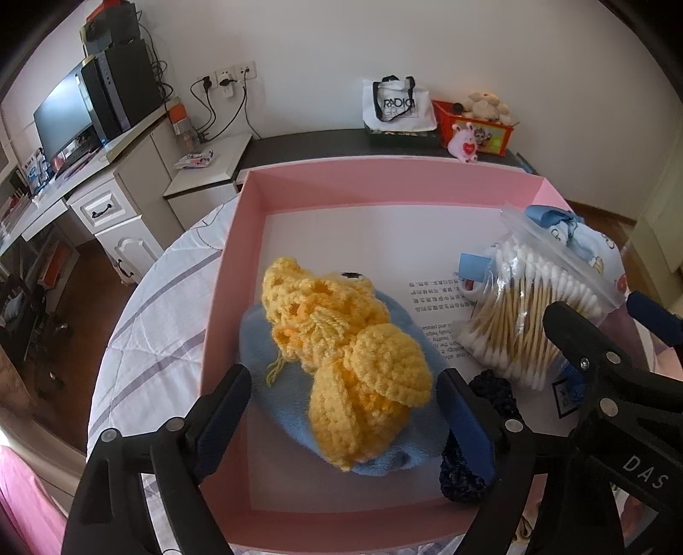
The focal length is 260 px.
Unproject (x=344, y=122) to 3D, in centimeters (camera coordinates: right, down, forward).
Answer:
(0.7, -80.0, 102.5)

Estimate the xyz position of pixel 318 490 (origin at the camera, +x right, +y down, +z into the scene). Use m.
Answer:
(-0.015, 0.112, 0.129)

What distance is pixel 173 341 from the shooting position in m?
0.188

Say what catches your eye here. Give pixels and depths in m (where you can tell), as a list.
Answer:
- light blue cloth (257, 341)
- striped white cover (149, 334): 0.193 m
- pink box (223, 273)
- yellow crochet toy (346, 354)
- monitor (63, 115)

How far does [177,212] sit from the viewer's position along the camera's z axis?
89.0 centimetres

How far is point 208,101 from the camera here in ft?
2.712

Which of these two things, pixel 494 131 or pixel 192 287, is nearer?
pixel 192 287

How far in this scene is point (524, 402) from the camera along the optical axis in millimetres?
147

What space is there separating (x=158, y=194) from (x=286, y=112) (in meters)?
0.644

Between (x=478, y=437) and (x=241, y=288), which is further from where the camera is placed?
(x=241, y=288)

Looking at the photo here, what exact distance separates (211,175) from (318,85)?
22.69 inches

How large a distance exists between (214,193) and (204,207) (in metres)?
0.087

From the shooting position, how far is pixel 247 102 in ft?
2.879

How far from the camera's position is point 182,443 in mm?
64

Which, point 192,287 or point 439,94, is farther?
point 439,94

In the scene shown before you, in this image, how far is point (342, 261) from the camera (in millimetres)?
206

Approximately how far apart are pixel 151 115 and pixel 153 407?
1.133m

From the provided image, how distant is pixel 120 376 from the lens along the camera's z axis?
17.2 cm
